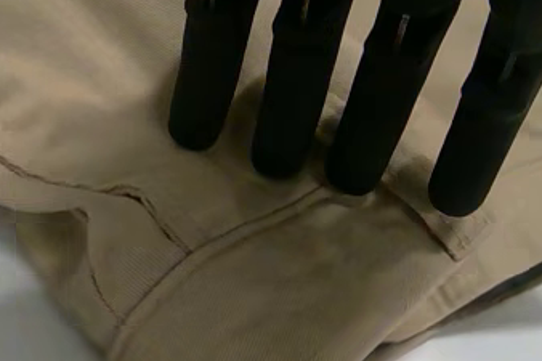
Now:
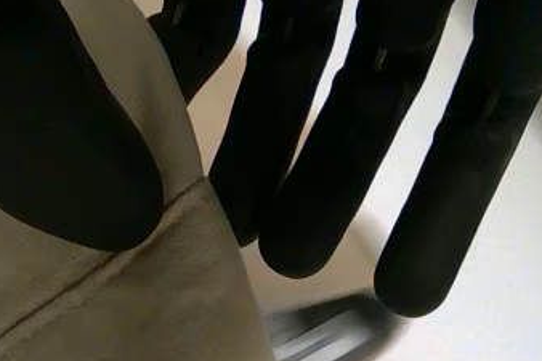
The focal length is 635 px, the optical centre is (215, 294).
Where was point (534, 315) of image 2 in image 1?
out of view
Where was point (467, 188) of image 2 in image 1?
moved
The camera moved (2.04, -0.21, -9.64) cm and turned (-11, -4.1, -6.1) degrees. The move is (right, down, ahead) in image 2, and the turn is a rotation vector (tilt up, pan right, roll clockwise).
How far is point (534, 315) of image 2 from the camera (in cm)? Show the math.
In image 1: out of view, so can't triangulate
Depth ≈ 43.3 cm
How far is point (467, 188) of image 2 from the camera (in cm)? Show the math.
In image 1: it moved, so can't triangulate
Depth ≈ 11.9 cm
